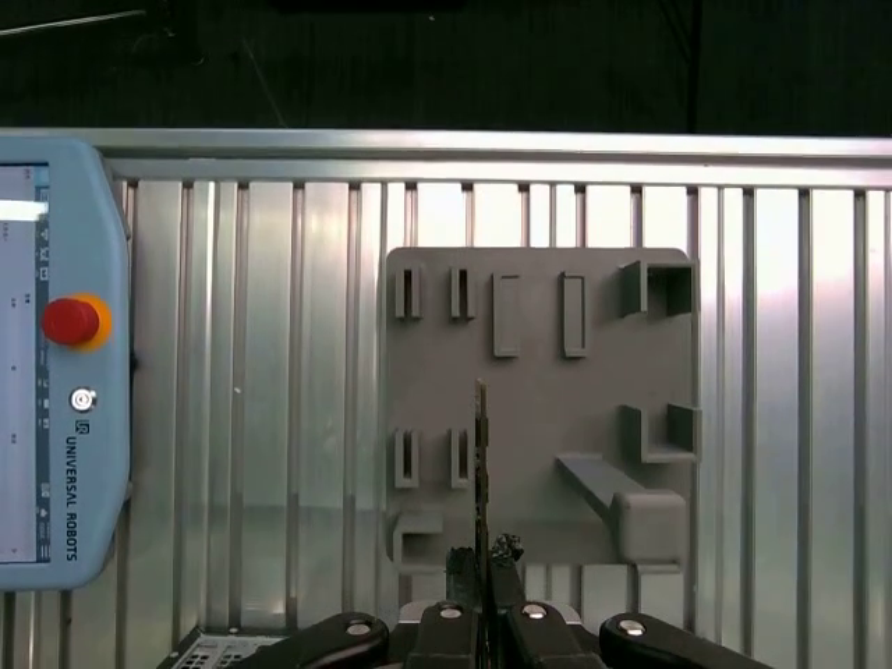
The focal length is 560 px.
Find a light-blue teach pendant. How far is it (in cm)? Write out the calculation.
Pixel: (63, 364)
Edge pixels: (65, 138), (65, 588)
Size in the image = 588 − 138 = 450 px
True size ≈ 29.0 cm
Distance = focal length × true size / size in the image = 560 × 29.0 / 450 = 36.1 cm
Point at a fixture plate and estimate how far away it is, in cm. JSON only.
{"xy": [537, 418], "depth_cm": 37.6}
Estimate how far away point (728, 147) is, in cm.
38.4
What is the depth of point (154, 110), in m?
1.19
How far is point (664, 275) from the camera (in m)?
0.37
